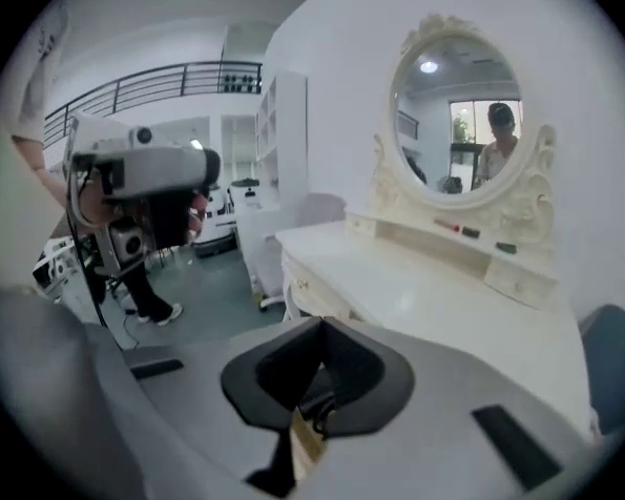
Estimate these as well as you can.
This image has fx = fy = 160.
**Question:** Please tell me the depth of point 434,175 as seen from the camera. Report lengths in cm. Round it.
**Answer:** 43 centimetres

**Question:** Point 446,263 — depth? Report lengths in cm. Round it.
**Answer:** 39 centimetres

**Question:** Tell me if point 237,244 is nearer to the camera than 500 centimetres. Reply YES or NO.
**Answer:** YES

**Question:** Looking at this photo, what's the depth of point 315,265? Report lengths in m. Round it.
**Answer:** 0.43 metres

